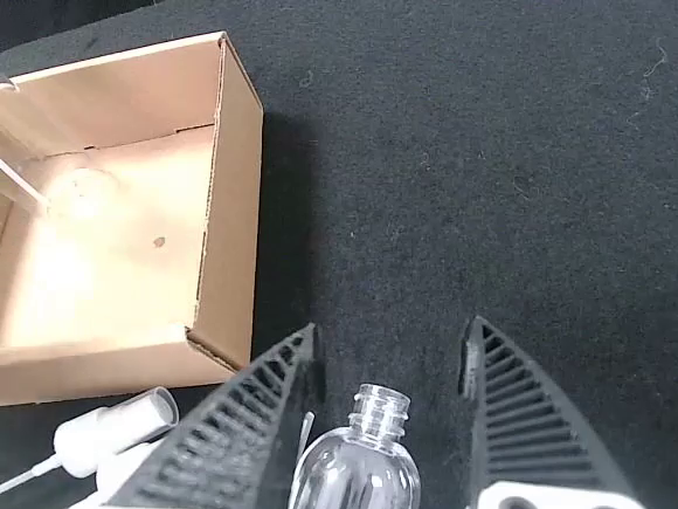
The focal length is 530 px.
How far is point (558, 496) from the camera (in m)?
0.082
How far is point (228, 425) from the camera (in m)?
0.096
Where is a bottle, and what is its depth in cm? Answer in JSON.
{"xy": [357, 482], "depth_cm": 16.4}
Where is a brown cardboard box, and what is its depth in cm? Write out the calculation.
Location: (129, 298)
Edges: (131, 52), (131, 390)
Apparent size = 390 - 52 = 338 px
Real size: about 15.4 cm
Depth = focal length * real size / apparent size = 530 * 15.4 / 338 = 24.1 cm
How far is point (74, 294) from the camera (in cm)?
26.2
